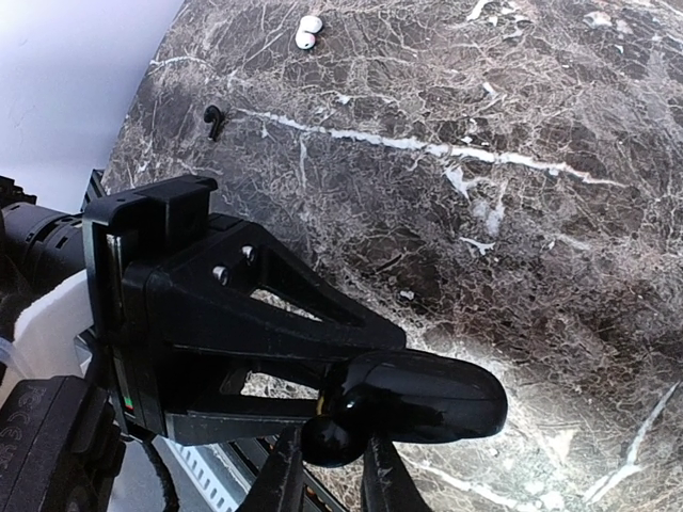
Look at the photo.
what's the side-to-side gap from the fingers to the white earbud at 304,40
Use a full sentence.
The TCP must translate sideways to align with the white earbud at 304,40, by 2.1 centimeters left.
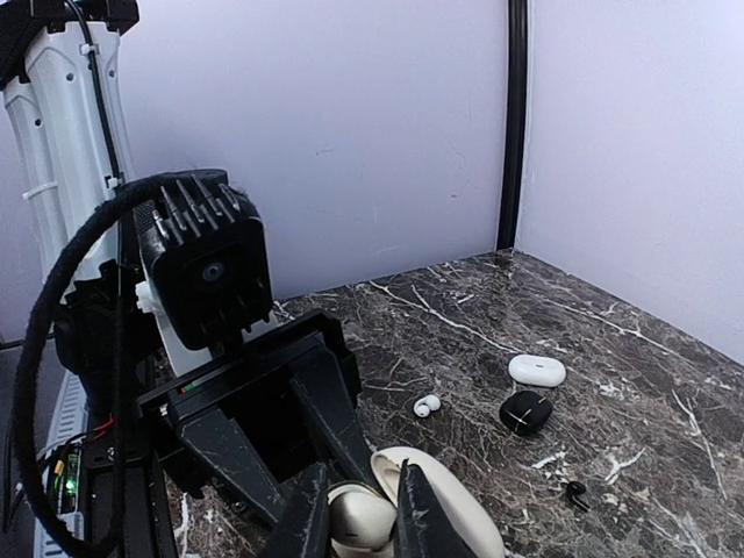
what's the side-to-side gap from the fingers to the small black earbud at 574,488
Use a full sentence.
The TCP must translate sideways to align with the small black earbud at 574,488, by 17.7 centimeters right.
